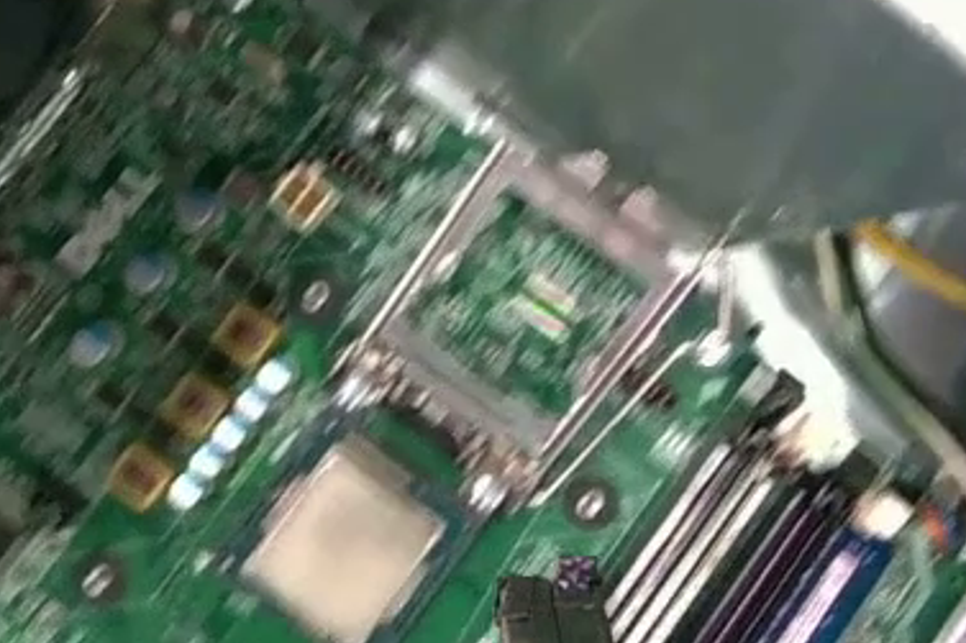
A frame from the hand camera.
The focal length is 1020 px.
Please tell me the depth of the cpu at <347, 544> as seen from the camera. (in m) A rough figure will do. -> The estimated depth of the cpu at <347, 544> from the camera is 0.21 m.
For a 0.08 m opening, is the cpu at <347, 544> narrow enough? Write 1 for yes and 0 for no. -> 1
